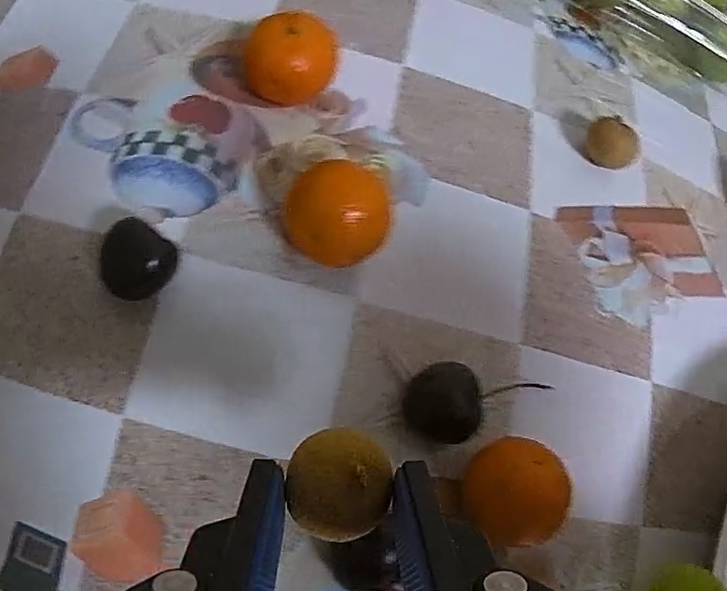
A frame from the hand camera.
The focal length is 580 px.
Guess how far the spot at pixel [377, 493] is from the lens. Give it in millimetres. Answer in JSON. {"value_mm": 120}
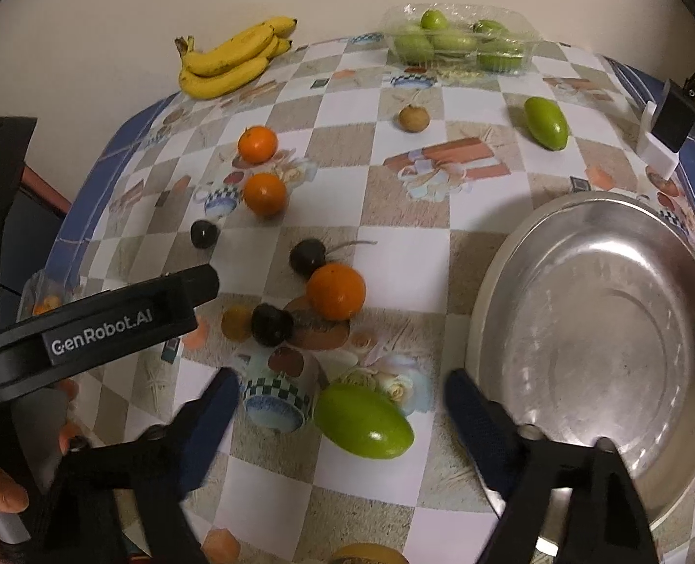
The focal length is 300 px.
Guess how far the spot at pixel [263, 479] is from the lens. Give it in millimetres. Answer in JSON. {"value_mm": 167}
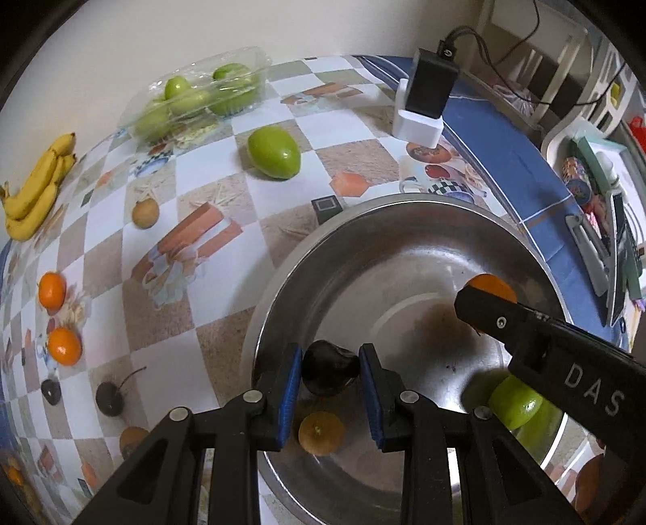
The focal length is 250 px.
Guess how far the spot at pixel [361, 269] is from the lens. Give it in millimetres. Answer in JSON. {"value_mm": 162}
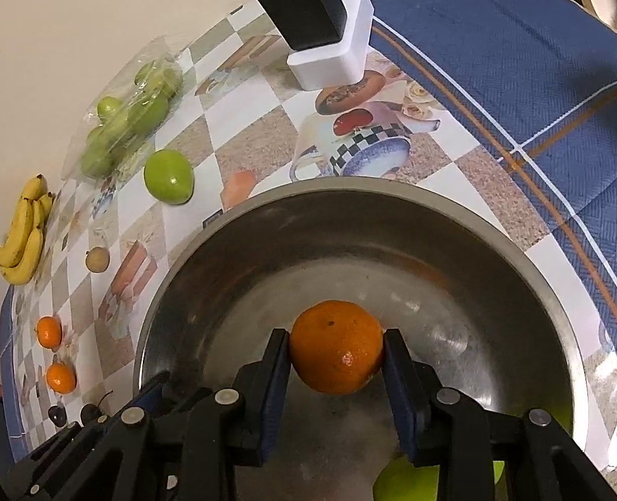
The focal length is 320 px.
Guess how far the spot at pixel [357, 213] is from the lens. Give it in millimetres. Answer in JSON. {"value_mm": 146}
